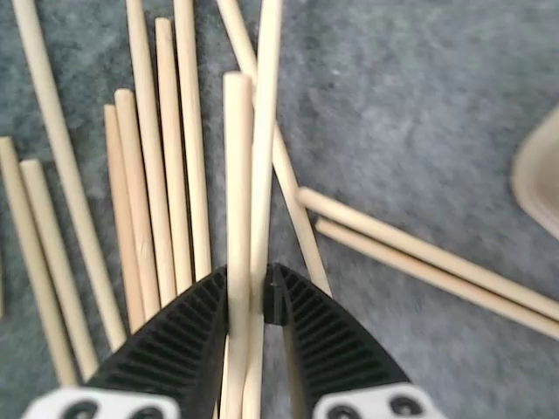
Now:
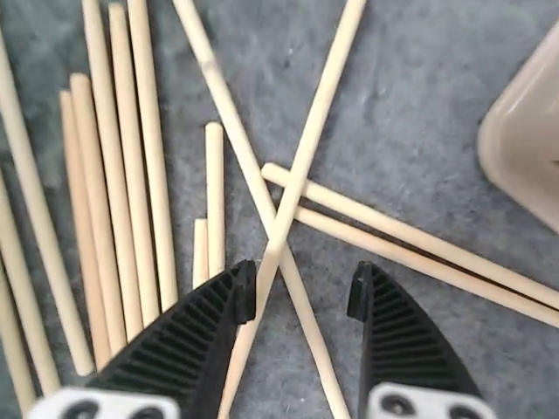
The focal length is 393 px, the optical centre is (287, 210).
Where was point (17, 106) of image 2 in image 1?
[60, 116]
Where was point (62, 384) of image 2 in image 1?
hidden
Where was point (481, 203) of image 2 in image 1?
[509, 227]
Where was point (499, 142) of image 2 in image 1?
[534, 174]
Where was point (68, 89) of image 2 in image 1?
[112, 103]
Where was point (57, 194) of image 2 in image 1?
[99, 204]
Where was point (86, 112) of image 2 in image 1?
[131, 125]
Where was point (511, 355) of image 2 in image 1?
[520, 365]
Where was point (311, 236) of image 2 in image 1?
[342, 252]
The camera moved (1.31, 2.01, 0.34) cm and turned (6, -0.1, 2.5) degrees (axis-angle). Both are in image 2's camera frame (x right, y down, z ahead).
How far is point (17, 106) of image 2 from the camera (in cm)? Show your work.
Same point in image 1: (60, 116)
Lens distortion: small
Corrected for the turn = (60, 116) rotated by (-6, 0.1, -2.5) degrees = (62, 168)
Parallax in y = 168 - 106 = 62 px
Pixels from centre = 168 - 210 = -42 px
Depth = (focal length * move down - pixels from centre * move ahead) / parallax = (393 * 2.01 - (-42) * 0.34) / 62 = (789.93 - (-14.28)) / 62 = 804.21 / 62 = 13.0 cm
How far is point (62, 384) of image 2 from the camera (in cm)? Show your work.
Same point in image 1: hidden, so can't triangulate
Estimated depth ≈ 14.4 cm
